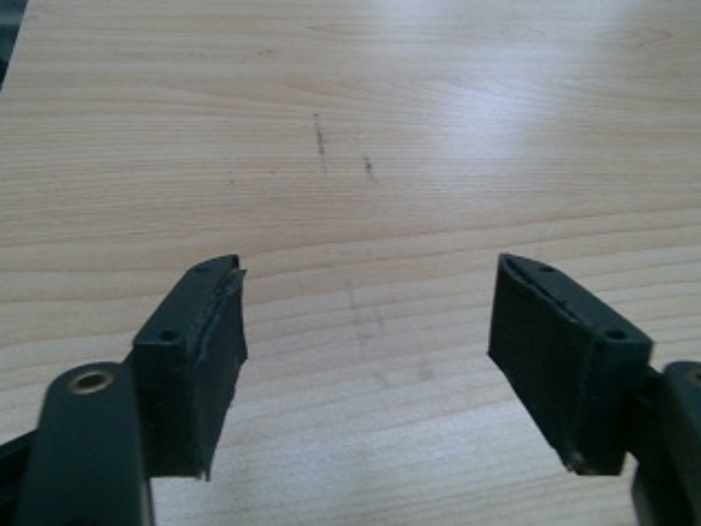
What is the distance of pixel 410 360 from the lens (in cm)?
17.5

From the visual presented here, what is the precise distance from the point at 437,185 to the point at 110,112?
0.160 m

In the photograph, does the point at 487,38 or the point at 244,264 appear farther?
the point at 487,38

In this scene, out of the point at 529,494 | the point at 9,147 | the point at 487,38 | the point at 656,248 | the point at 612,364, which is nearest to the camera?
the point at 612,364

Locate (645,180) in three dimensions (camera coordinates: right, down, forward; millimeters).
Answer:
(151, -42, 253)

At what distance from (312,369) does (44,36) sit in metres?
0.234

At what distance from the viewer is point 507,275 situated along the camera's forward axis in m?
0.097

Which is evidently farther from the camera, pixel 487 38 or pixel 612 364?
pixel 487 38

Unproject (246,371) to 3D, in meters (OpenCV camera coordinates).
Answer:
(-0.036, 0.038, 0.163)

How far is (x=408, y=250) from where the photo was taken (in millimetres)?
203

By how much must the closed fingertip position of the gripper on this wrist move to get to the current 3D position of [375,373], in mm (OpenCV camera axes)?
(6, 32, 56)

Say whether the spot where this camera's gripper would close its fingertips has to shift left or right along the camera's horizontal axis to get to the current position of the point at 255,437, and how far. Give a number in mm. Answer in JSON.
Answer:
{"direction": "left", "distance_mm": 33}

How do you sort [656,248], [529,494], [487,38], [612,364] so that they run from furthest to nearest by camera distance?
[487,38]
[656,248]
[529,494]
[612,364]

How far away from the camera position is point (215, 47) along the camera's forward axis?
0.262 m

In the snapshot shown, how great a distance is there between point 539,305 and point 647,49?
33.1 cm

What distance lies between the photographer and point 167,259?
18.3cm

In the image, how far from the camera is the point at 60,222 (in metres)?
0.184

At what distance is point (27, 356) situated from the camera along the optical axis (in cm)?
15.3

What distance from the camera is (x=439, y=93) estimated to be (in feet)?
0.882

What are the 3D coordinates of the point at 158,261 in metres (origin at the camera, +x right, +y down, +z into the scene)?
(-0.075, 0.000, 0.181)

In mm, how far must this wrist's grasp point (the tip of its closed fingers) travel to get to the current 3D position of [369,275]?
80

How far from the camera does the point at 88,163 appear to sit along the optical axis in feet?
0.666

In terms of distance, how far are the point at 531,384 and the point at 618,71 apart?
296 millimetres

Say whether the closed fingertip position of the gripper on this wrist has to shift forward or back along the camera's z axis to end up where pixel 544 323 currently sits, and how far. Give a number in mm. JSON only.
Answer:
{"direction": "back", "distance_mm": 29}

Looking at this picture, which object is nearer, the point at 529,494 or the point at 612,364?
the point at 612,364

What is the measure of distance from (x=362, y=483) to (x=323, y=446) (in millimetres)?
17

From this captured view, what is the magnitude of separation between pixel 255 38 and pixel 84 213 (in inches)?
5.84
